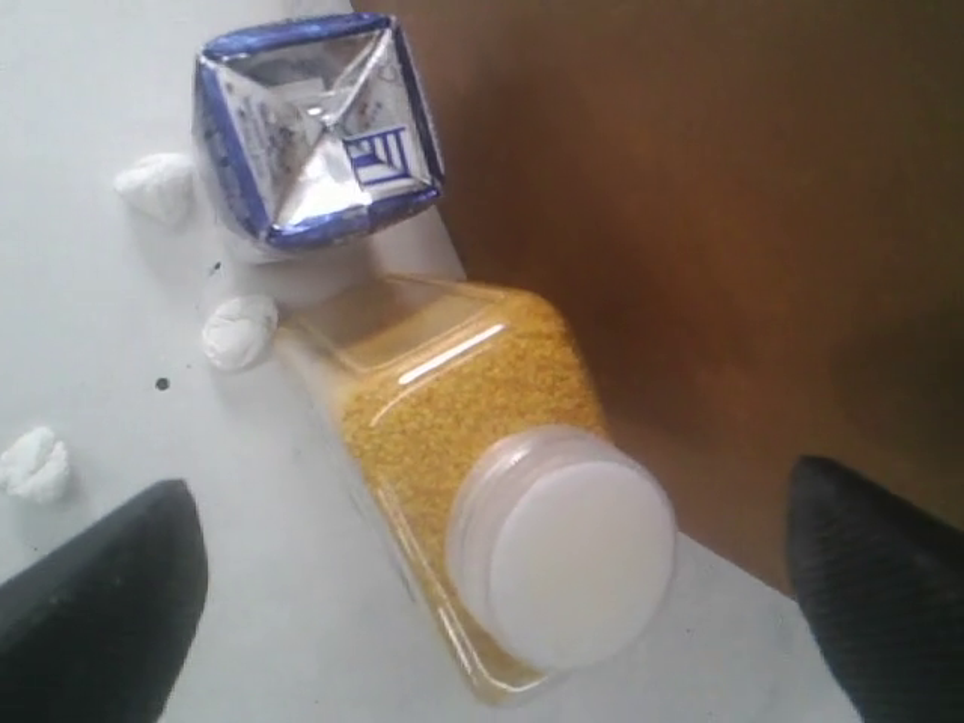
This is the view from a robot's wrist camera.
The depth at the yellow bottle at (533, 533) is 0.126 metres.
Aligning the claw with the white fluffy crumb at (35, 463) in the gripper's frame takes 0.133 metres left and 0.042 metres down.
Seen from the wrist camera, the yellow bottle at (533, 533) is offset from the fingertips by 0.007 metres right.
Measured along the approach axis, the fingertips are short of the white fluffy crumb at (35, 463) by 0.097 metres.
